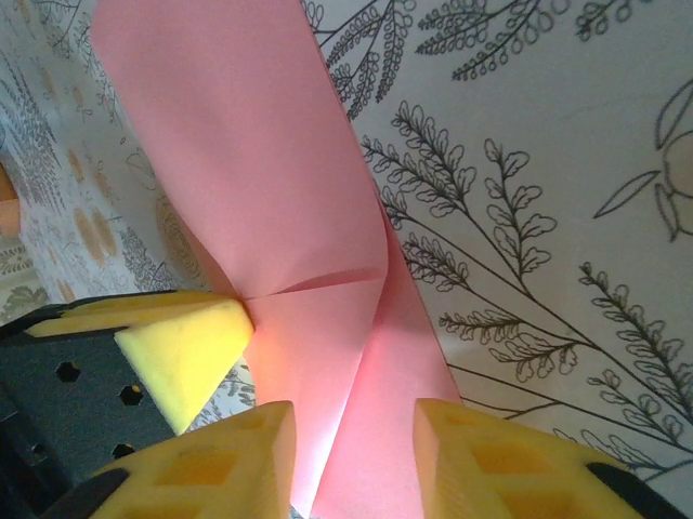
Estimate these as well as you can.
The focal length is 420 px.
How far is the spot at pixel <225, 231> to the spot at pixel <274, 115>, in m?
Best guess: 0.051 m.
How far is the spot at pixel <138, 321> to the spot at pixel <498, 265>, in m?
Best guess: 0.104 m.
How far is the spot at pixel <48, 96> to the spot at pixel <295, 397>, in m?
Best guess: 0.207 m.
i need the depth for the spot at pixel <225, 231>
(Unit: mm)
139 mm, roughly.
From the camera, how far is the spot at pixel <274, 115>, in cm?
It's about 10.0 cm away.
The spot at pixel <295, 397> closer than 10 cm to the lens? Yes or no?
No.
